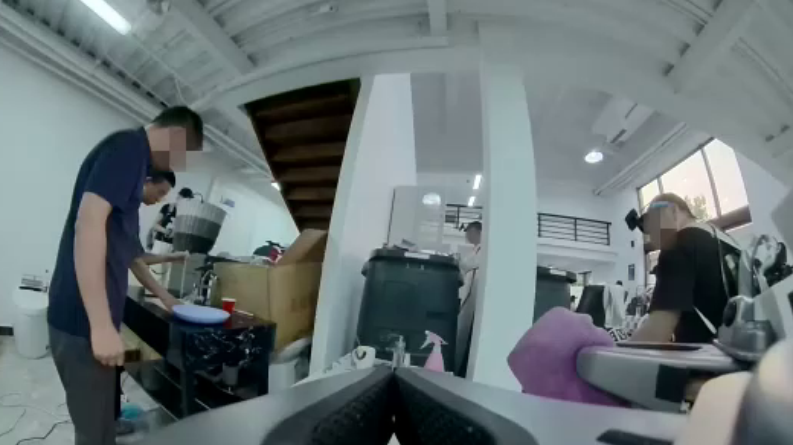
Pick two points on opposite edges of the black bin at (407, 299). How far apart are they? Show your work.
Real span ≈ 55.0 cm
Opposite edges: (361, 301), (458, 312)
Span in pixels = √((458 - 361)² + (312 - 301)²) = 98 px
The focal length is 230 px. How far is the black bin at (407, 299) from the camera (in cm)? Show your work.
Distance = focal length × real span / span in pixels = 230 × 55.0 / 98 = 129.1 cm
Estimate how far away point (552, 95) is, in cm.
196.9
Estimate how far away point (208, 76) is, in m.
1.62
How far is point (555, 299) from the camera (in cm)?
115.0
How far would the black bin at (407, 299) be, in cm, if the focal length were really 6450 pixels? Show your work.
Distance = focal length × real span / span in pixels = 6450 × 55.0 / 98 = 3619.9 cm
